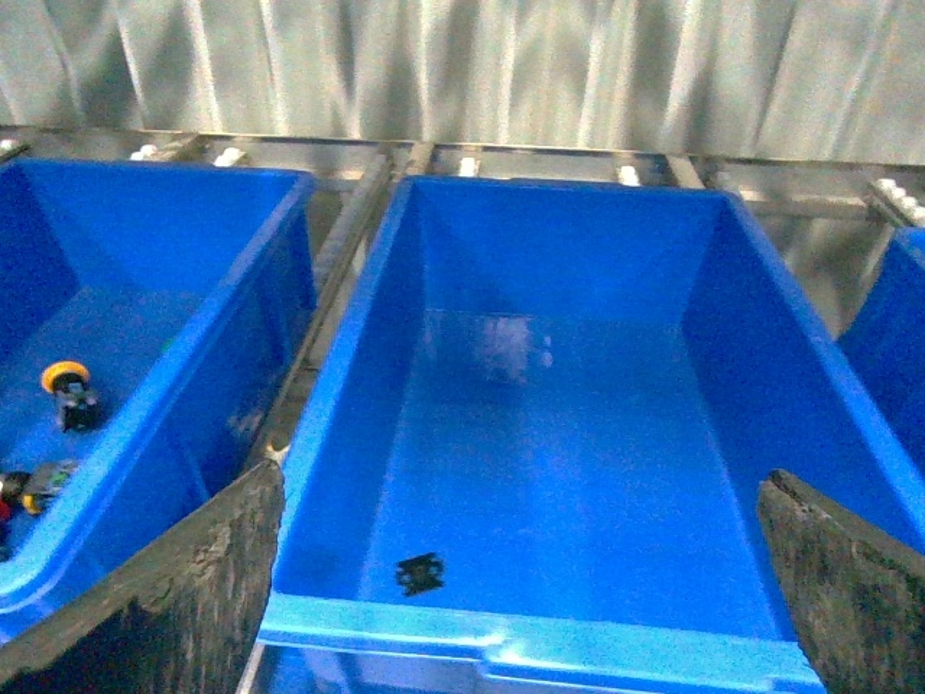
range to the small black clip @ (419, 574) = 18 inches
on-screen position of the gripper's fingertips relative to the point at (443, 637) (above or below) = above
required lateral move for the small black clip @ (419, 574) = left
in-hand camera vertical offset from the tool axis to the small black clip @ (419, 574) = down: 12 inches
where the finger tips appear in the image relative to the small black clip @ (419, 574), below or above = above
